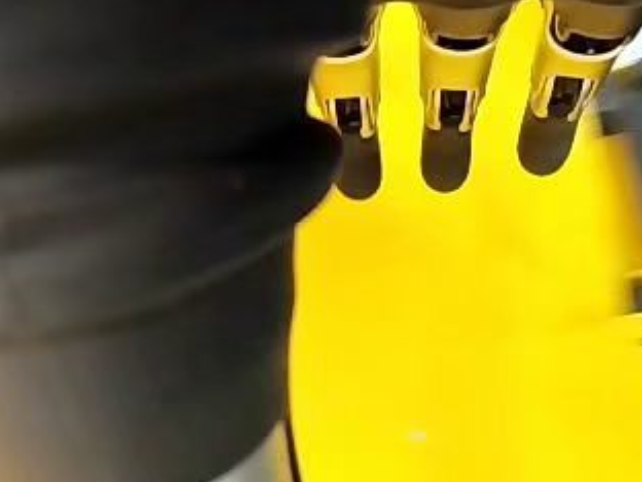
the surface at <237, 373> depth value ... 2.7 inches
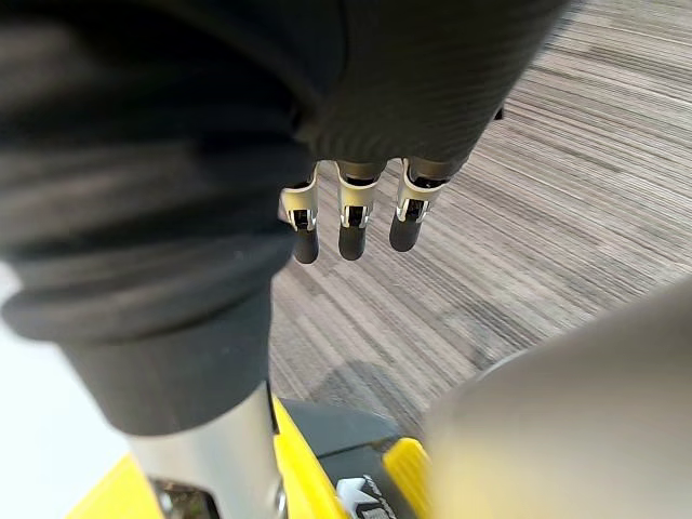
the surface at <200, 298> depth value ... 2.1 inches
